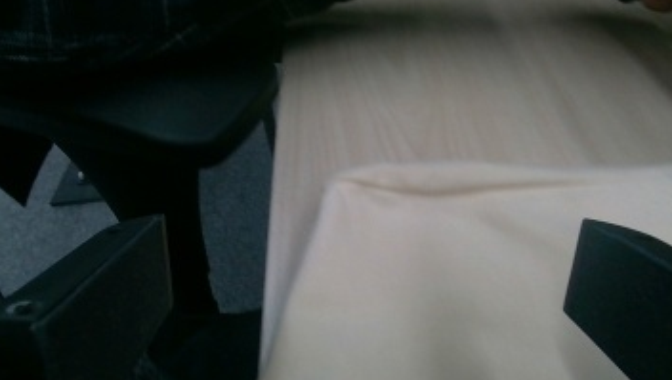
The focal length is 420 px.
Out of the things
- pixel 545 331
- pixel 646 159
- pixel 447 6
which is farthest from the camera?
pixel 447 6

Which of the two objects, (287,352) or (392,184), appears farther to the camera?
(392,184)

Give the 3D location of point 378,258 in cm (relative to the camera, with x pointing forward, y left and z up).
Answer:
(15.6, -1.6, -2.6)

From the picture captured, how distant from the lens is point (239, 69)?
23.1cm

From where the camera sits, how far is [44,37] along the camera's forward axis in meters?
0.20

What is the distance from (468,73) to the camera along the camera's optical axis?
8.84 inches

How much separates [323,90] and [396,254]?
0.359 feet

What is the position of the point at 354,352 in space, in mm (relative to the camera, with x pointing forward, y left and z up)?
(135, -6, -53)

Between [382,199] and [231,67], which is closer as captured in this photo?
[382,199]

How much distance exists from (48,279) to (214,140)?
139mm

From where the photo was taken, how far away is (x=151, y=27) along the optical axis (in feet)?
0.71

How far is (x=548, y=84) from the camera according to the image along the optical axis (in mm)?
211

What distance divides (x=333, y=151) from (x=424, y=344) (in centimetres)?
9.6

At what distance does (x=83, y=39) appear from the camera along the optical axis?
20.9cm

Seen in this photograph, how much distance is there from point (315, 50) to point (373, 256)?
0.15 metres

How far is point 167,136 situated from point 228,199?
36.98 inches

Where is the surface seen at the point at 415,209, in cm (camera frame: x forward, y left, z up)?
(16.9, -3.2, -0.8)

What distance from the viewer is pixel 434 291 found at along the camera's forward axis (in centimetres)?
14.5

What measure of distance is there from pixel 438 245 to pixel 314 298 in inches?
1.99

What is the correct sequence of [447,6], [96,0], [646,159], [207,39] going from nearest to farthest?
[646,159] → [96,0] → [207,39] → [447,6]

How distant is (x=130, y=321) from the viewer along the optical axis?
0.238 feet

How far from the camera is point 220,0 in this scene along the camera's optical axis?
0.22m

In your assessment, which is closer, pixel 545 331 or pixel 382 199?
pixel 545 331
